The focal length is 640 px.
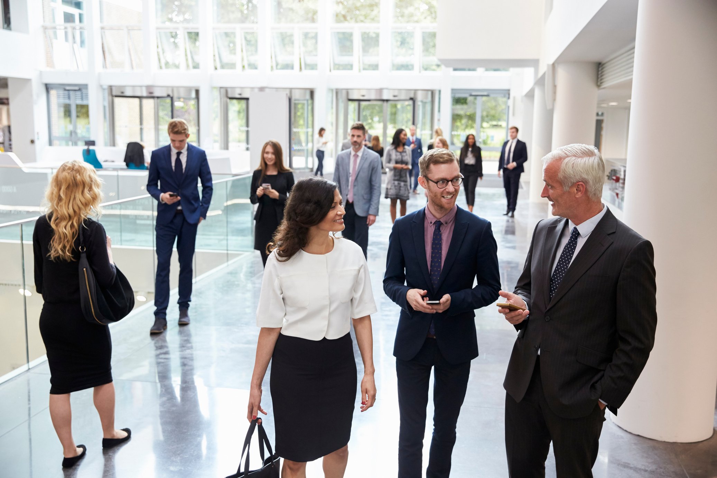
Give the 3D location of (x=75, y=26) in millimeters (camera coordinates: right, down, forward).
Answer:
(-12052, -9082, 27406)

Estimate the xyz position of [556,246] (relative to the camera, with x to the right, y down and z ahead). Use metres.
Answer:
(0.77, 0.03, 2.49)

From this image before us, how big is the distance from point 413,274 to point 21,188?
1165cm

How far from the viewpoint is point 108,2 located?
2769cm

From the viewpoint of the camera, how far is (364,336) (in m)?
2.73

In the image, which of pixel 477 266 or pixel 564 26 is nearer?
pixel 477 266

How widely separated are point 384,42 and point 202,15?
7592 mm

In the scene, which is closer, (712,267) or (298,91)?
(712,267)

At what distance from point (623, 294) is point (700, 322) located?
1.90 meters

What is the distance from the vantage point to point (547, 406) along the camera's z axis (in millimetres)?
2443

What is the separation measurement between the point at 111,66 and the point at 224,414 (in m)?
26.7

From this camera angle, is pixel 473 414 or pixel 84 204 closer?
pixel 84 204

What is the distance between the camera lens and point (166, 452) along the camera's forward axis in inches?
145

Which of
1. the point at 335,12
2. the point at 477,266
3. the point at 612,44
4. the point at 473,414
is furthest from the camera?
the point at 335,12

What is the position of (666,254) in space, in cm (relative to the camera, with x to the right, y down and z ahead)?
(179, 9, 374)

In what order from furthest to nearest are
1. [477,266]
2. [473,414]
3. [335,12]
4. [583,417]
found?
1. [335,12]
2. [473,414]
3. [477,266]
4. [583,417]

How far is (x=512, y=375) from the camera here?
258 centimetres

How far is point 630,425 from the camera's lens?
396 centimetres

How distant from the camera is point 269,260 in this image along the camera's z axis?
2561 millimetres

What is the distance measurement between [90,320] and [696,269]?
339 centimetres

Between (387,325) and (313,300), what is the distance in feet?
12.4

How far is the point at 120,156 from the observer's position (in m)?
23.8

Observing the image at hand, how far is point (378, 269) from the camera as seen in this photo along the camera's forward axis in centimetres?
858
